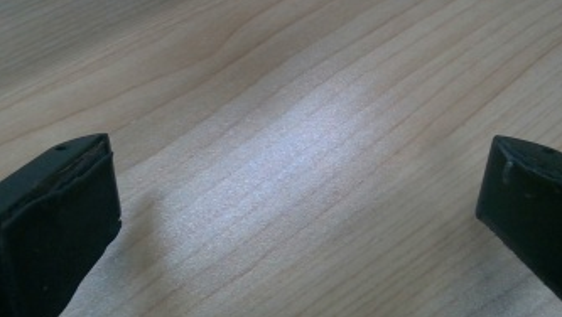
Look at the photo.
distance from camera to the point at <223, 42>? 13.1 centimetres.
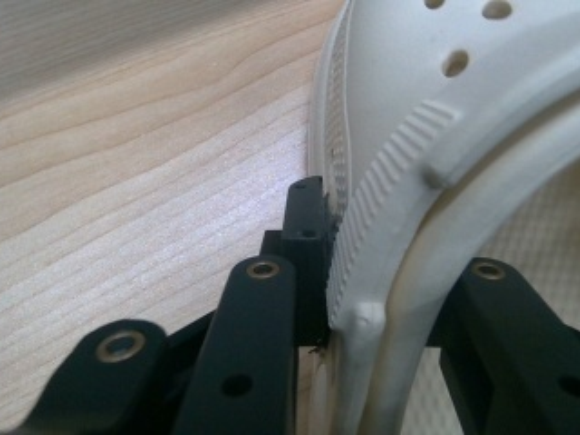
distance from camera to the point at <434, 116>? 6.3 centimetres.
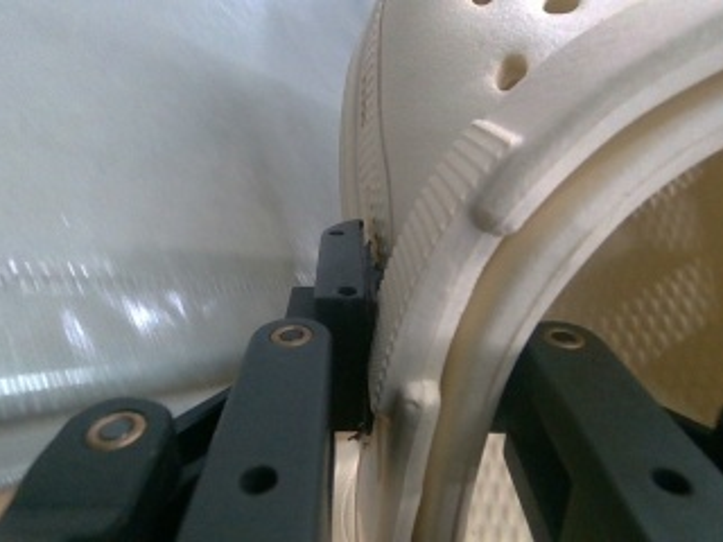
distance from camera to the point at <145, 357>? 29.5 centimetres.
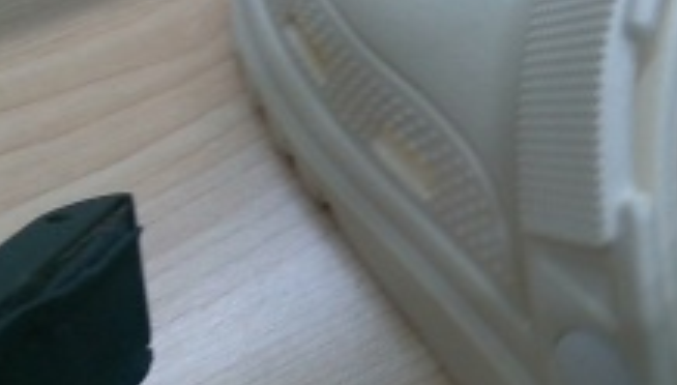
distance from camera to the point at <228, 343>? 15.8 centimetres.
